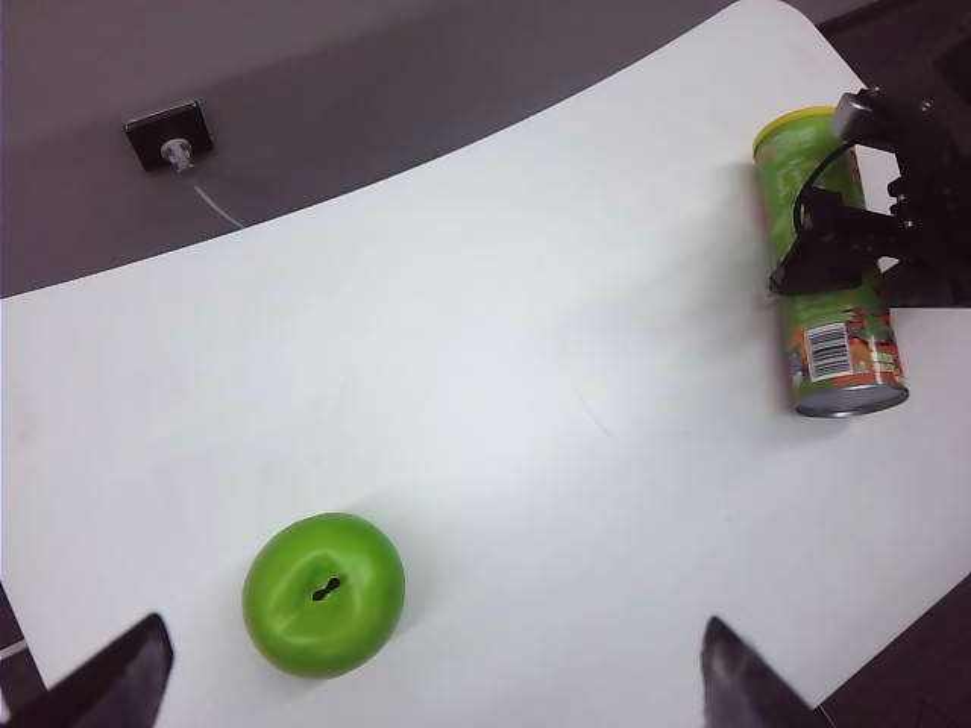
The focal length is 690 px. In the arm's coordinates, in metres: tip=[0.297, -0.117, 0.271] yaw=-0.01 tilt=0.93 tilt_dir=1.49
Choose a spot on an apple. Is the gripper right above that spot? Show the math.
Apple: at (323, 592)
Going straight down, the gripper lands at: (423, 669)
Error right in the image ≈ -0.050 m
Error up in the image ≈ 0.032 m
Image right, in the arm's axes = (cos(yaw), sin(yaw)) = (cos(-0.01), sin(-0.01)) = (1.000, -0.010)
Image up, in the arm's axes = (-sin(yaw), cos(yaw)) = (0.010, 1.000)
Move = error right × image right + error up × image up = -0.050 × (1.000, -0.010) + 0.032 × (0.010, 1.000) = (-0.050, 0.033) m
Goal = tip + move = (0.297, -0.117) + (-0.050, 0.033) = (0.247, -0.084) m
Length of the move = √((-0.050)² + 0.033²) = 0.060 m
Lined up (within 0.02 m)? 0.060 ≥ 0.02, so no
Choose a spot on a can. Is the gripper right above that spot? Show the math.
Can: at (832, 322)
Going straight down, the gripper lands at: (423, 669)
Error right in the image ≈ 0.239 m
Error up in the image ≈ 0.201 m
Image right, in the arm's axes = (cos(yaw), sin(yaw)) = (cos(-0.01), sin(-0.01)) = (1.000, -0.010)
Image up, in the arm's axes = (-sin(yaw), cos(yaw)) = (0.010, 1.000)
Move = error right × image right + error up × image up = 0.239 × (1.000, -0.010) + 0.201 × (0.010, 1.000) = (0.241, 0.199) m
Goal = tip + move = (0.297, -0.117) + (0.241, 0.199) = (0.538, 0.082) m
Length of the move = √(0.241² + 0.199²) = 0.313 m
Lined up (within 0.02 m)? 0.313 ≥ 0.02, so no
